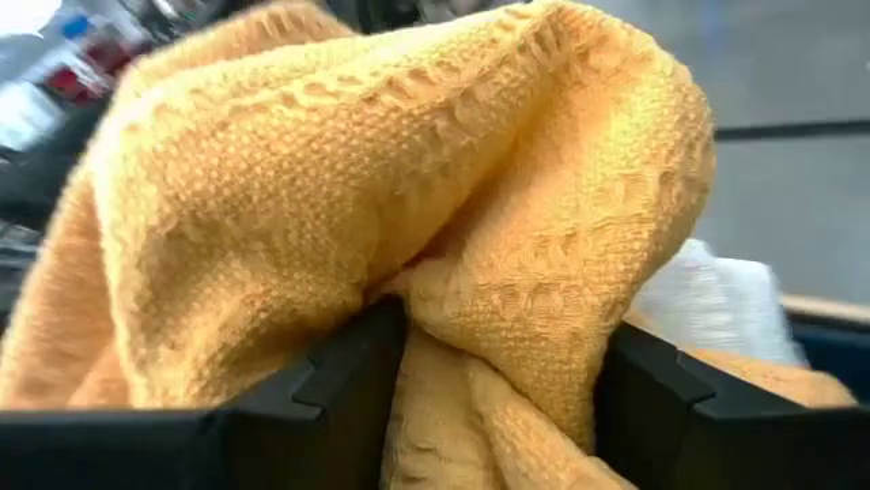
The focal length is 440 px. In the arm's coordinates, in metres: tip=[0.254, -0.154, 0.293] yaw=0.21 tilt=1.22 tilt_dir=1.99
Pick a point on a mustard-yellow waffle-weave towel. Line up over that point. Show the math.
Mustard-yellow waffle-weave towel: at (449, 219)
Where the gripper would land: (476, 320)
Error right in the image ~ 0.007 m, after correcting for the viewing angle (in raw pixels, the point is left of the landing spot)
Error up in the image ~ 0.006 m
Image right, in the arm's axes = (cos(yaw), sin(yaw)) = (cos(0.21), sin(0.21)) = (0.978, 0.208)
Image up, in the arm's axes = (-sin(yaw), cos(yaw)) = (-0.208, 0.978)
Move = error right * image right + error up * image up = 0.007 * (0.978, 0.208) + 0.006 * (-0.208, 0.978) = (0.006, 0.007) m
Goal = tip + move = (0.254, -0.154) + (0.006, 0.007) = (0.260, -0.147) m
Length of the move = sqrt(0.006**2 + 0.007**2) = 0.009 m
Lined up to begin with (within 0.02 m)? 0.009 < 0.02, so yes
